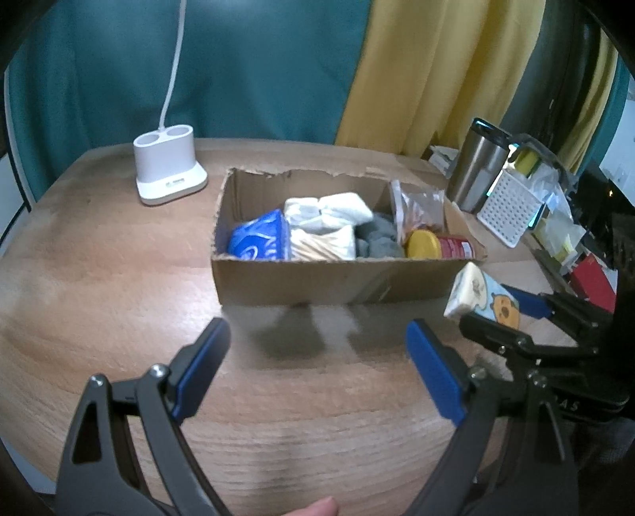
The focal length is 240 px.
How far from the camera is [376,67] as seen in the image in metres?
0.344

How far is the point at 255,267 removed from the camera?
15.3cm

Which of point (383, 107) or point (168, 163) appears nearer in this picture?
point (168, 163)

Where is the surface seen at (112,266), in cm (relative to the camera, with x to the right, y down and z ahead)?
(-21.3, 1.0, 19.0)

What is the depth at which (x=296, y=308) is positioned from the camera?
20.8 cm

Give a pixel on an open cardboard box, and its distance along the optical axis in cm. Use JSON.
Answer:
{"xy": [317, 277], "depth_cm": 17.2}

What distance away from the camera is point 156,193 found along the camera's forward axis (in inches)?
10.24

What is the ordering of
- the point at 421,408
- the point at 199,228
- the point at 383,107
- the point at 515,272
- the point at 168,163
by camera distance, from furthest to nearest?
1. the point at 383,107
2. the point at 515,272
3. the point at 168,163
4. the point at 199,228
5. the point at 421,408

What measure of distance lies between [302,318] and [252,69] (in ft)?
1.373

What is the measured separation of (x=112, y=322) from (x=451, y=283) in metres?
0.327

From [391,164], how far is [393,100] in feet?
0.462

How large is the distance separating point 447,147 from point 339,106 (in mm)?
302

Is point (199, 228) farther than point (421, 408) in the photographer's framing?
Yes

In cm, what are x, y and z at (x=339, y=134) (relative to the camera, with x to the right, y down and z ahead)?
(5.1, -26.1, 47.2)

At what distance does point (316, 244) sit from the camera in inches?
8.52

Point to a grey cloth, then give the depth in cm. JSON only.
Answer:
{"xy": [377, 237], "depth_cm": 23.7}

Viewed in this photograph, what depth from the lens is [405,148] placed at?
52.0 cm

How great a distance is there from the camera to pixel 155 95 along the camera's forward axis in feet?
1.027

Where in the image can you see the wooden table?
[99,277]

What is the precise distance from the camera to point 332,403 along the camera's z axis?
0.515 ft

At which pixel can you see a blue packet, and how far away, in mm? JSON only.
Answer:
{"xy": [258, 237], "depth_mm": 198}
